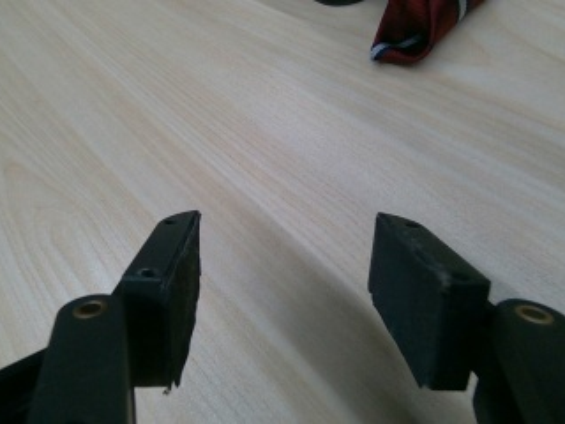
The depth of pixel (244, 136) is 162mm.
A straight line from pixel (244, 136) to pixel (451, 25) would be 91mm long.
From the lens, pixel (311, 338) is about 128mm away.
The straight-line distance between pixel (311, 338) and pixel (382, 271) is 44mm.
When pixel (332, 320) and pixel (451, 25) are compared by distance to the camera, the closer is pixel (332, 320).
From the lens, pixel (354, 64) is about 165mm away.
